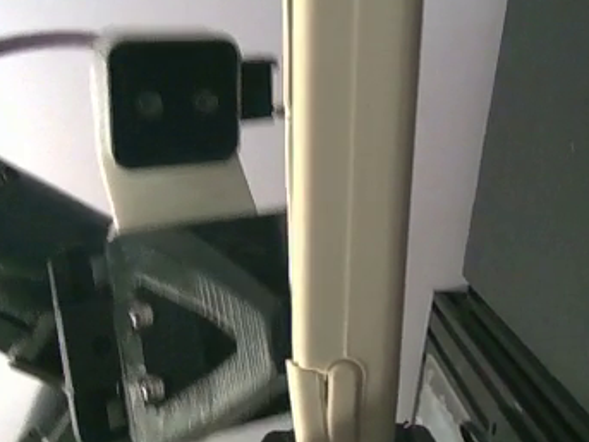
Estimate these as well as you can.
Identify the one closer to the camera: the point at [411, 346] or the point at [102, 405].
The point at [102, 405].
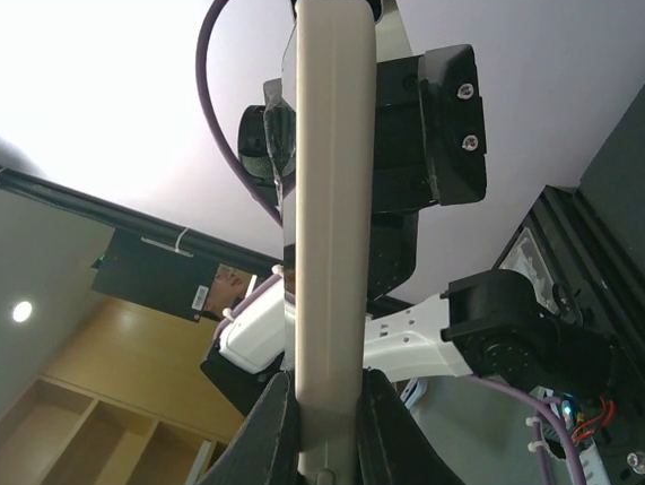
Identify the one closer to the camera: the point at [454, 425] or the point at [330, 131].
The point at [330, 131].
